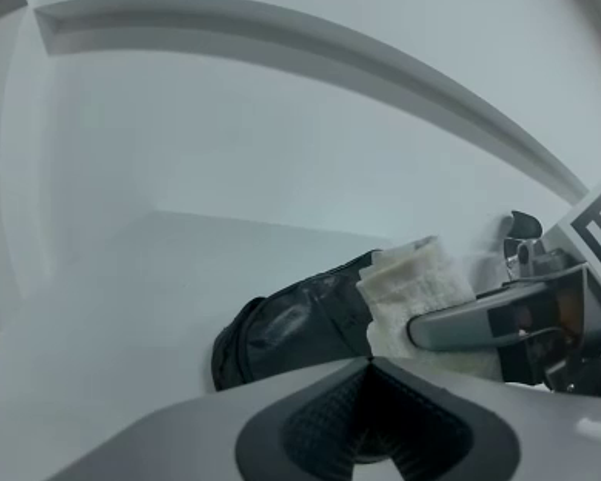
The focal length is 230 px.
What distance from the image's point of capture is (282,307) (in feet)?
1.070

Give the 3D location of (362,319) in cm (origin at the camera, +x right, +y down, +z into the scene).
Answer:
(7.8, 10.5, 28.7)

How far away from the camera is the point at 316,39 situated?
73.8 centimetres

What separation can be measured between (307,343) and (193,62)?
3.200 feet

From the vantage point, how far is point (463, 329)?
4.80 inches

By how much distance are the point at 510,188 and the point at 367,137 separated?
1.024 metres

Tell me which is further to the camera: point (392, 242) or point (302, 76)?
point (392, 242)

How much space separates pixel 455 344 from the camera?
4.95 inches

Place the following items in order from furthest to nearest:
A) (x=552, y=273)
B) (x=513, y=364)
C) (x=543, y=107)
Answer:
(x=543, y=107), (x=513, y=364), (x=552, y=273)

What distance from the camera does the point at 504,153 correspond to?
3.135ft

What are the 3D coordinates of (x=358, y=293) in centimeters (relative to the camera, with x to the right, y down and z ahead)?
(8.1, 7.8, 32.4)

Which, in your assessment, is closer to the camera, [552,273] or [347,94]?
[552,273]

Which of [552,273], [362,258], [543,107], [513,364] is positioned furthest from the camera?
[543,107]

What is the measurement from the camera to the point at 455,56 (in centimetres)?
63.9

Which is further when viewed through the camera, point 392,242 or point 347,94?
point 392,242

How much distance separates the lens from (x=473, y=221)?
1.072 meters

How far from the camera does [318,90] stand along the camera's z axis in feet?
2.663

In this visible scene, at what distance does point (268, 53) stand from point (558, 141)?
164.8 cm

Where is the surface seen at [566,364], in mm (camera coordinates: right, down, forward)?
(170, 87, 77)

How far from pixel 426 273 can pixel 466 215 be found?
1.215 metres

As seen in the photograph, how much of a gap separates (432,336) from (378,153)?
0.917m

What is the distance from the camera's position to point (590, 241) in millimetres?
69

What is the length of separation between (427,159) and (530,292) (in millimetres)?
1031
